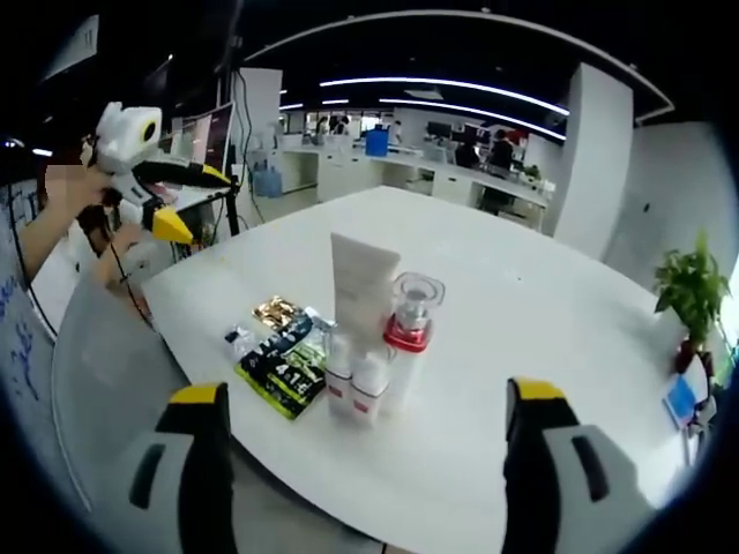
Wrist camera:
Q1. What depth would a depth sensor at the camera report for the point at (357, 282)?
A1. about 7.5 inches

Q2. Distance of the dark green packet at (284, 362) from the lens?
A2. about 11.3 inches

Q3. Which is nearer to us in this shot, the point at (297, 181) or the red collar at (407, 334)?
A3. the red collar at (407, 334)

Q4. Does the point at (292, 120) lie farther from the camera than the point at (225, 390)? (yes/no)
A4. yes

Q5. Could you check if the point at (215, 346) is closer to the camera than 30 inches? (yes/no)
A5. yes

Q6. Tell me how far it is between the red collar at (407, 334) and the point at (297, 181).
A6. about 148.3 inches

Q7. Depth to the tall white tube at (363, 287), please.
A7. about 7.4 inches

